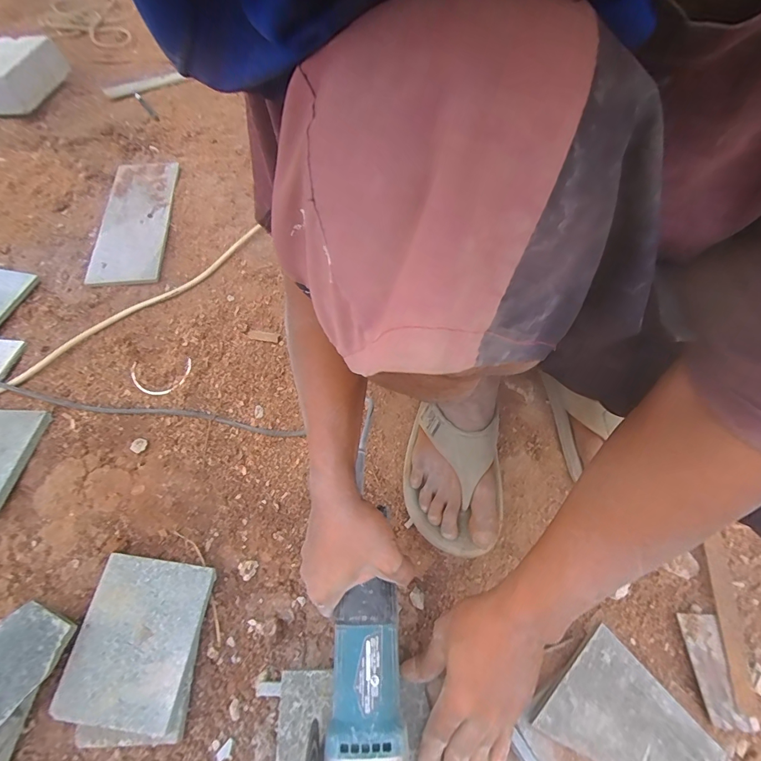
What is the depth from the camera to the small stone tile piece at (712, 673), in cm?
45.6
